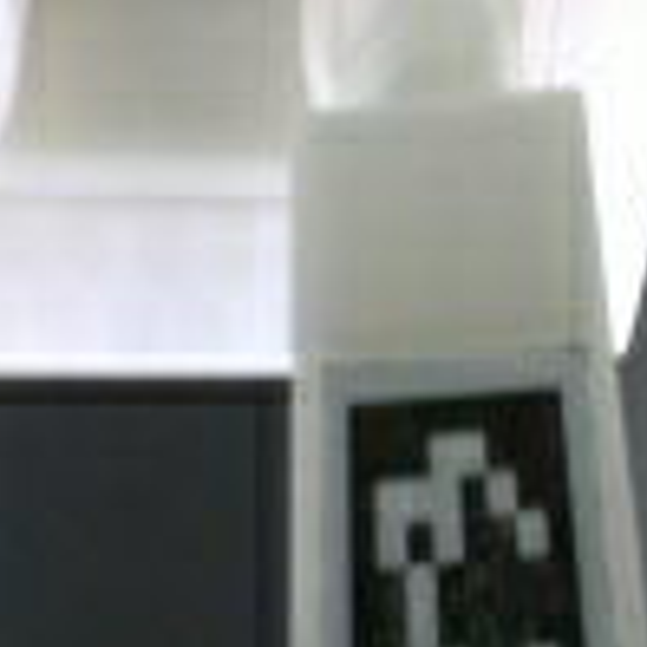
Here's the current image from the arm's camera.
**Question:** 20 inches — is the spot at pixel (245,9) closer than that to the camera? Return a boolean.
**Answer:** true

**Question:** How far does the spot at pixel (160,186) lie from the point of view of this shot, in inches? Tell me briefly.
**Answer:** The depth is 5.8 inches.

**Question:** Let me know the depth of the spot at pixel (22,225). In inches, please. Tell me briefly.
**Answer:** It's roughly 5.9 inches from the lens.

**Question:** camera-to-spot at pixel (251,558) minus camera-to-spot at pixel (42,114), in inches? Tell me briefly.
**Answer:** Around 3.2 inches deeper.

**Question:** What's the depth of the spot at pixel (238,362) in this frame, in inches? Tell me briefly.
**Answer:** 6.3 inches or so.

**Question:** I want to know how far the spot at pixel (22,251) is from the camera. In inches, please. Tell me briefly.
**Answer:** Roughly 6.0 inches from the viewpoint.

